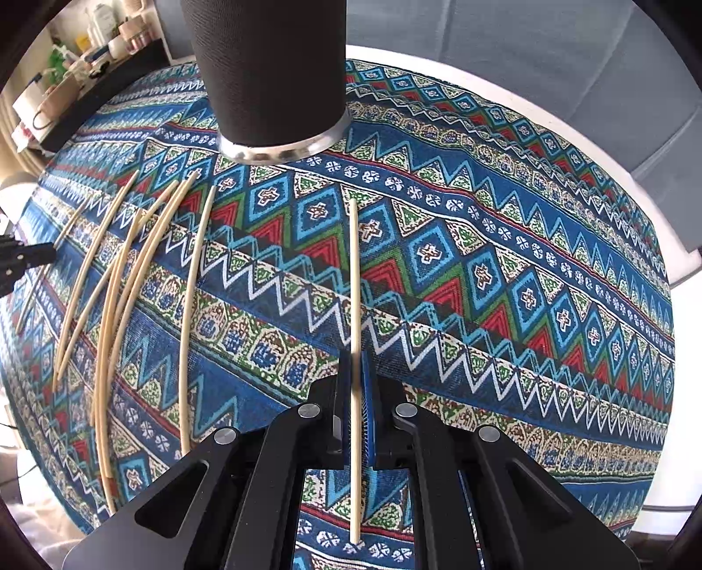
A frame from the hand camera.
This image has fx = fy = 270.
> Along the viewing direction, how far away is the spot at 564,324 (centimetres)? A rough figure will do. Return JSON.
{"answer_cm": 14}
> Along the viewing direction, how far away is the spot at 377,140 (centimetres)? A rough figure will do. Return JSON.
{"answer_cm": 19}
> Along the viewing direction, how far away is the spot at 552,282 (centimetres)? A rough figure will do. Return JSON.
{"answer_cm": 15}
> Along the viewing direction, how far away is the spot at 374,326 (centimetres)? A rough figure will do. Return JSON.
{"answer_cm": 14}
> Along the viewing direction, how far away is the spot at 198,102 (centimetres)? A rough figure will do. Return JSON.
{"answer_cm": 21}
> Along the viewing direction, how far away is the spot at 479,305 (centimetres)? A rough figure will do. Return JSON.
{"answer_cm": 14}
